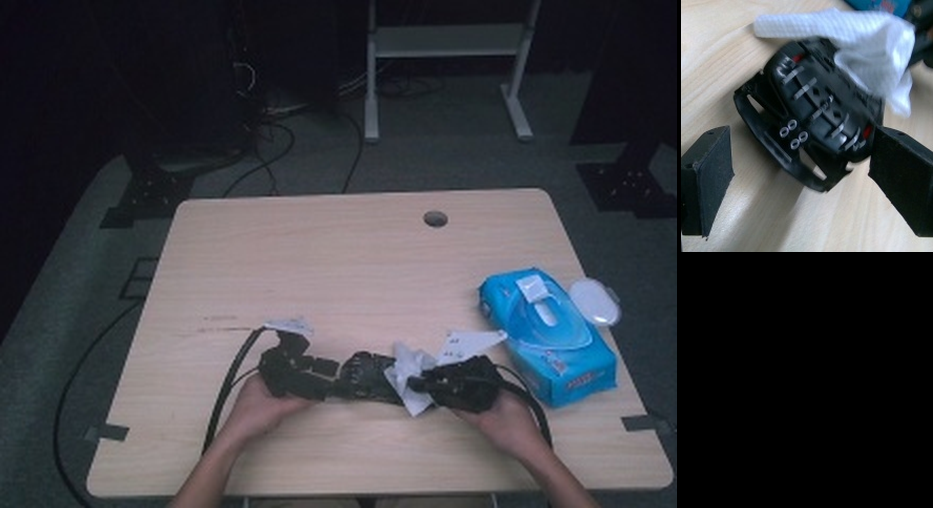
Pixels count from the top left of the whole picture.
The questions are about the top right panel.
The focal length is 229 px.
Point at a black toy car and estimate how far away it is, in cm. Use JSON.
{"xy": [806, 126], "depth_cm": 9.1}
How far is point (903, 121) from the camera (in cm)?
22.3
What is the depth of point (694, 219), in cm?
6.3
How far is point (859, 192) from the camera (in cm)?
15.0
